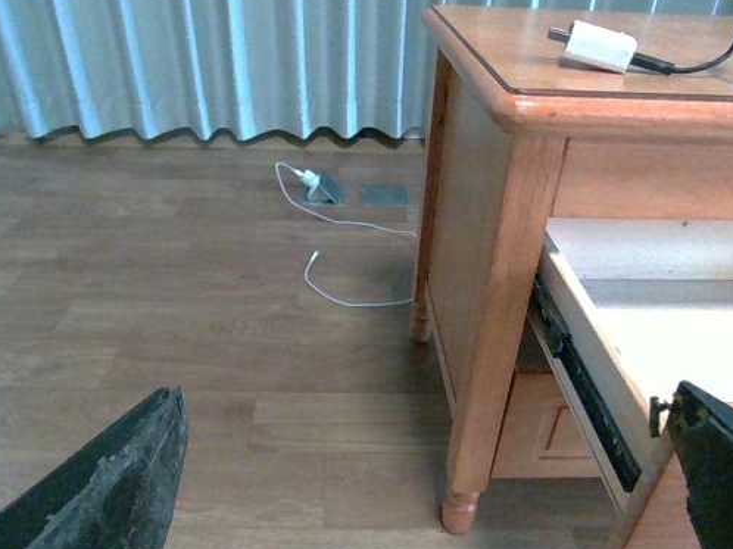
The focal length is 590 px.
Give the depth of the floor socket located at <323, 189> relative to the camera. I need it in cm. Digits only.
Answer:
149.7
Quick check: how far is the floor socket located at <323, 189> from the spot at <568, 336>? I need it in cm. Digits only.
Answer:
113.8
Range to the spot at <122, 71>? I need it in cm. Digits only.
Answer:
166.2
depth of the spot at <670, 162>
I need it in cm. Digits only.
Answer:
41.8
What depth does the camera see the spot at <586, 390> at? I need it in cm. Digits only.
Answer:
38.8
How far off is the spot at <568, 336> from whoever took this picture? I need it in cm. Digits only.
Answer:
41.9
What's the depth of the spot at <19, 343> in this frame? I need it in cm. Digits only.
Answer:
95.5
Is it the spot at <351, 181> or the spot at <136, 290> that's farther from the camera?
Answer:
spot at <351, 181>
